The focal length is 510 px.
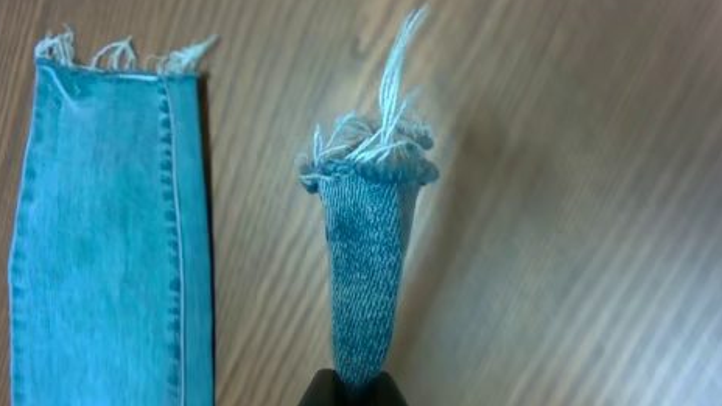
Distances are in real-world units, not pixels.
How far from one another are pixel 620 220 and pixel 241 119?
0.221m

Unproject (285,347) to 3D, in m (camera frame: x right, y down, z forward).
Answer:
(-0.048, 0.092, 0.319)

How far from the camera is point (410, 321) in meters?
0.300

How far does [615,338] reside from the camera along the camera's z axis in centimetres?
27.6

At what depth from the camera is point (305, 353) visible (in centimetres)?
31.7

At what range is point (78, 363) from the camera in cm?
35.6

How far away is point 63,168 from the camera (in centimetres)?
33.1

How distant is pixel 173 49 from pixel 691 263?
1.042 ft

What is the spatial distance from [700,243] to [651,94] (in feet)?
0.266

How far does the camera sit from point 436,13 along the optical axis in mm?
275

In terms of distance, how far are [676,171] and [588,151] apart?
4.3 cm

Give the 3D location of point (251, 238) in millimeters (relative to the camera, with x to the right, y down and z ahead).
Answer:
(-69, 23, 315)

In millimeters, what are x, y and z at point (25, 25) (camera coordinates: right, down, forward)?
(-223, -118, 330)

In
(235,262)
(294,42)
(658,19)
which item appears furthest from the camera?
(235,262)

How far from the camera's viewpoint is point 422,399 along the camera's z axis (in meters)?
0.304

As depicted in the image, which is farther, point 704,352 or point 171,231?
point 171,231

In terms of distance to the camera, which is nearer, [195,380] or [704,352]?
[704,352]

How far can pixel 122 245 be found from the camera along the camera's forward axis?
335mm

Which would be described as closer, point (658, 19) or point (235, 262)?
point (658, 19)

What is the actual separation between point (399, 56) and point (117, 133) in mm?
186

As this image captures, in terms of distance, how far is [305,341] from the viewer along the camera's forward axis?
31.6 centimetres

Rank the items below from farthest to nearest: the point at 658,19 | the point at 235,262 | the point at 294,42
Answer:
the point at 235,262, the point at 294,42, the point at 658,19

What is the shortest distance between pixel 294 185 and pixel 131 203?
0.113m
